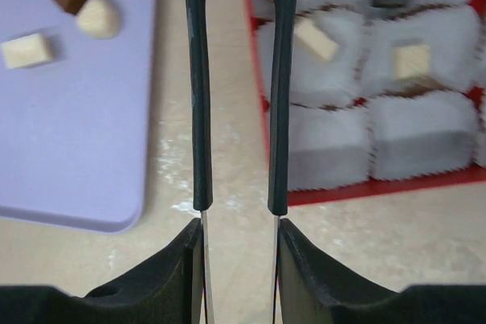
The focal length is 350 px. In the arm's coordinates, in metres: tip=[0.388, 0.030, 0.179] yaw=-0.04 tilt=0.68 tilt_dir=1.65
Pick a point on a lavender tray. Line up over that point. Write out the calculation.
Lavender tray: at (29, 153)
Where the gripper would land: (261, 165)
Error right in the image ≈ -0.215 m
Error up in the image ≈ 0.010 m
Image right, in the arm's axes = (cos(yaw), sin(yaw)) = (cos(-0.04), sin(-0.04)) = (0.999, -0.040)
Image up, in the arm's axes = (-sin(yaw), cos(yaw)) = (0.040, 0.999)
Move = error right * image right + error up * image up = -0.215 * (0.999, -0.040) + 0.010 * (0.040, 0.999) = (-0.214, 0.019) m
Goal = tip + move = (0.388, 0.030) + (-0.214, 0.019) = (0.174, 0.049) m
Length of the move = sqrt((-0.214)^2 + 0.019^2) = 0.215 m
Lined up already (within 0.02 m)? 0.215 >= 0.02, so no
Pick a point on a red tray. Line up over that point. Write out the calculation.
Red tray: at (475, 174)
Where the gripper would land: (261, 165)
Error right in the image ≈ 0.165 m
Error up in the image ≈ 0.001 m
Image right, in the arm's axes = (cos(yaw), sin(yaw)) = (cos(-0.04), sin(-0.04)) = (0.999, -0.040)
Image up, in the arm's axes = (-sin(yaw), cos(yaw)) = (0.040, 0.999)
Move = error right * image right + error up * image up = 0.165 * (0.999, -0.040) + 0.001 * (0.040, 0.999) = (0.165, -0.006) m
Goal = tip + move = (0.388, 0.030) + (0.165, -0.006) = (0.553, 0.024) m
Length of the move = sqrt(0.165^2 + (-0.006)^2) = 0.165 m
Lined up already (within 0.02 m)? 0.165 >= 0.02, so no
